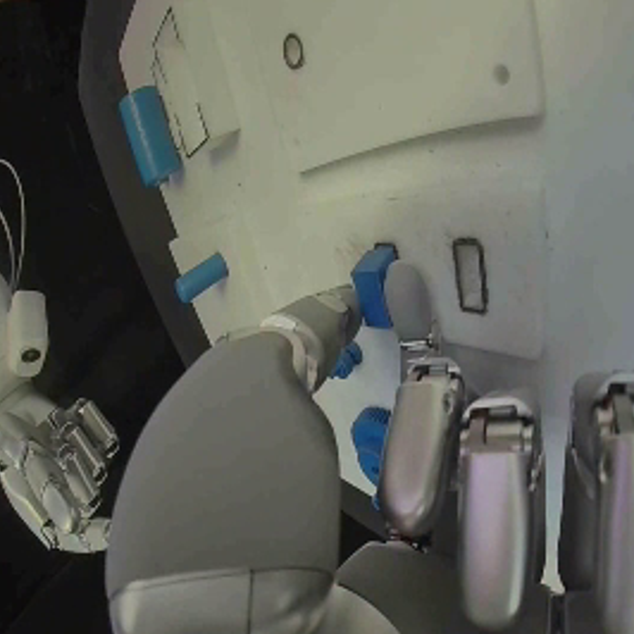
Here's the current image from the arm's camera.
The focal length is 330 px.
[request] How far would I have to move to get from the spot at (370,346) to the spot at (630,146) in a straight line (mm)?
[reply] ~139 mm
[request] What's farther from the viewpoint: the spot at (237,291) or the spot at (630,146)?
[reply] The spot at (237,291)
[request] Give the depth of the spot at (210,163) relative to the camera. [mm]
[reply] ~206 mm
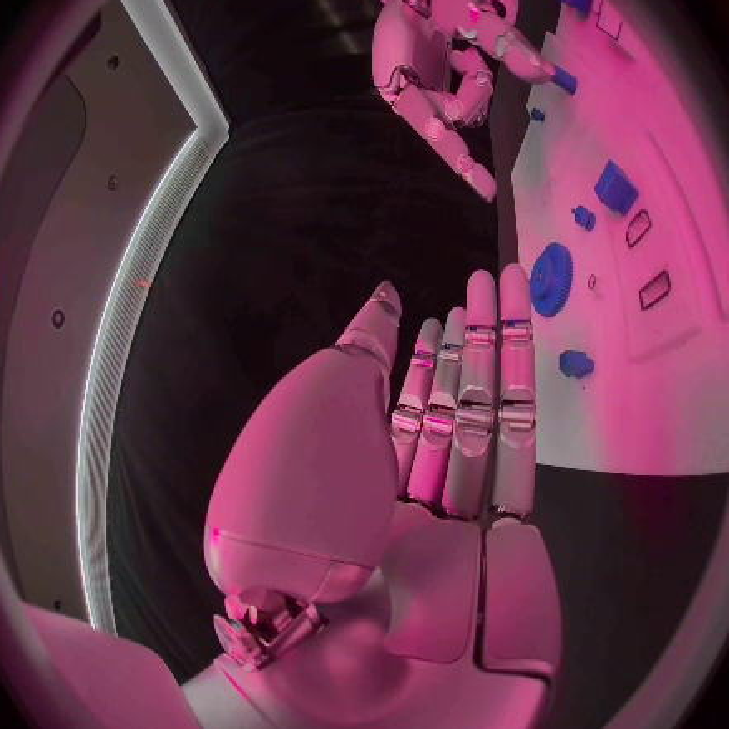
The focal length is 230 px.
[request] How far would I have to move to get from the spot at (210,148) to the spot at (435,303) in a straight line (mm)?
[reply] ~1677 mm
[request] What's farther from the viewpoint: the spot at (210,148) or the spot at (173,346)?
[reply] The spot at (210,148)
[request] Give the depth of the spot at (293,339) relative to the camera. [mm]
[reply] ~728 mm
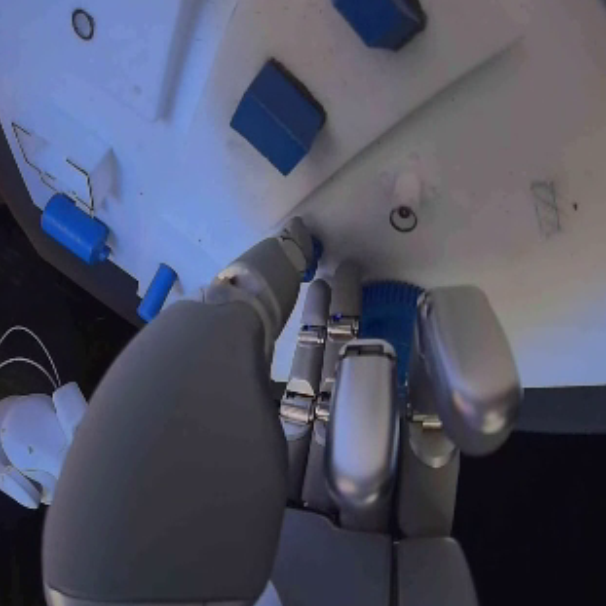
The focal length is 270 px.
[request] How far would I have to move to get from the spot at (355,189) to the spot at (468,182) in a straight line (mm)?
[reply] ~42 mm
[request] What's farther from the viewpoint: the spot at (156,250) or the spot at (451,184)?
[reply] The spot at (156,250)
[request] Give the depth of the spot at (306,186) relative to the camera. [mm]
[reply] ~103 mm
